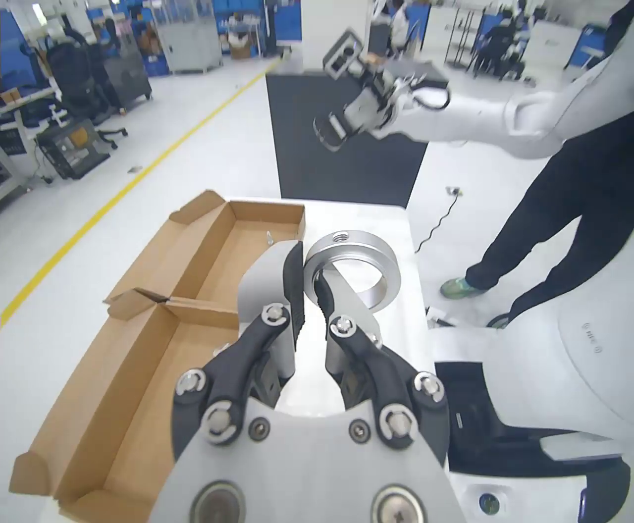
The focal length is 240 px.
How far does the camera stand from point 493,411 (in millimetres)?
691

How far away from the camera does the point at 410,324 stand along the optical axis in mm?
471

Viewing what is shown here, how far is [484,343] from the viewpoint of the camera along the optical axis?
78.5 cm

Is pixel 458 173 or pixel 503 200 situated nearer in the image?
pixel 503 200

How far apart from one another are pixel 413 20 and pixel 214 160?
5.377 meters

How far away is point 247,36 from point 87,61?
4.211 m

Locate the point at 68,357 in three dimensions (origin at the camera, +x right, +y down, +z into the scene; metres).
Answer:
(-1.219, 0.469, 1.112)

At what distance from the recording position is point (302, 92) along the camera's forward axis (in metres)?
0.988

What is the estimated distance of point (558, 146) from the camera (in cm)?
42.6

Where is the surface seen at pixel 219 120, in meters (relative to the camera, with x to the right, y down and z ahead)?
(-1.191, -1.924, 3.072)

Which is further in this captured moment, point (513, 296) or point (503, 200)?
point (503, 200)

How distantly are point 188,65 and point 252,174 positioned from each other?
4.646 meters

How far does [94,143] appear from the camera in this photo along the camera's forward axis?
2.535 meters

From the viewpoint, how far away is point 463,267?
1.439m

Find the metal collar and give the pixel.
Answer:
[365, 246]

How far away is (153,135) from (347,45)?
3336mm

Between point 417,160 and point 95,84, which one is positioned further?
point 95,84

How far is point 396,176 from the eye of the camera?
4.025ft
